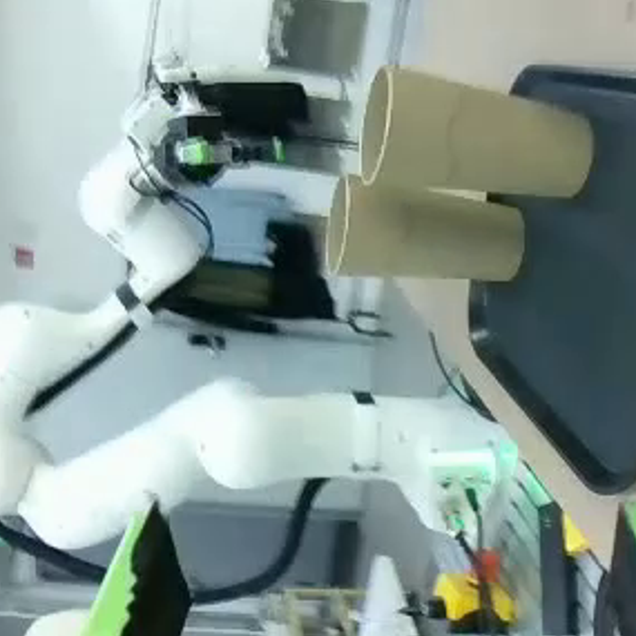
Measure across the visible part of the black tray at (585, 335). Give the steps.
Physical size ≈ 26.1 cm
Edge pixels: (555, 446), (632, 75)
Size in pixels = √((632 − 555)² + (446 − 75)²) = 379 px
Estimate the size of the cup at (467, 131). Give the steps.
Physical size ≈ 16.7 cm
Edge pixels: (365, 124), (592, 140)
Size in pixels = √((592 − 365)² + (140 − 124)²) = 228 px
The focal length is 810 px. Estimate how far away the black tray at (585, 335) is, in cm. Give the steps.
Distance from the camera = focal length × physical size / size in pixels = 810 × 26.1 / 379 = 55.8 cm
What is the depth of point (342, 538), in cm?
494.7
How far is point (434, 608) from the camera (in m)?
0.963
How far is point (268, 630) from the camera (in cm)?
320.4
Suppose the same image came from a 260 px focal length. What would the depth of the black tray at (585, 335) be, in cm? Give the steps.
Distance from the camera = focal length × physical size / size in pixels = 260 × 26.1 / 379 = 17.9 cm
